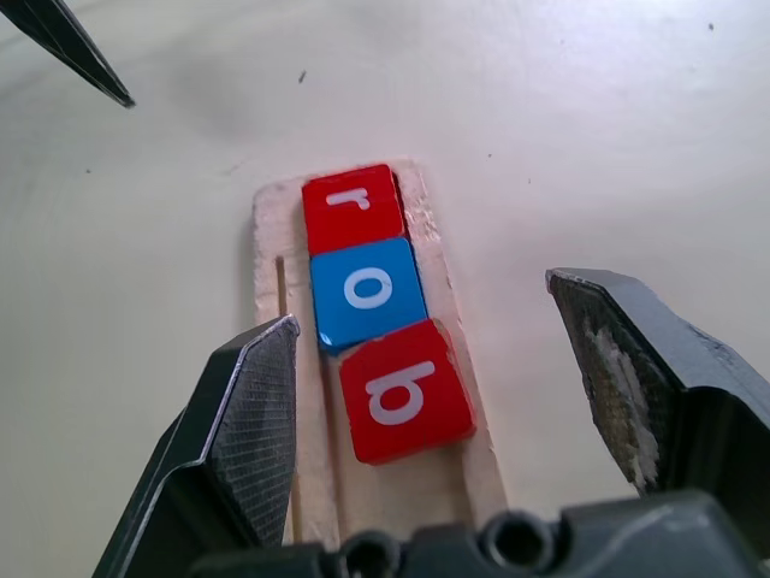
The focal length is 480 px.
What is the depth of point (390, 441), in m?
0.116
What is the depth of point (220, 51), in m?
0.213
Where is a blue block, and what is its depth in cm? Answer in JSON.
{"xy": [367, 294], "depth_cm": 13.7}
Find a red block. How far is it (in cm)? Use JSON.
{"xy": [407, 403], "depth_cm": 12.0}
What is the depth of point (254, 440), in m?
0.074
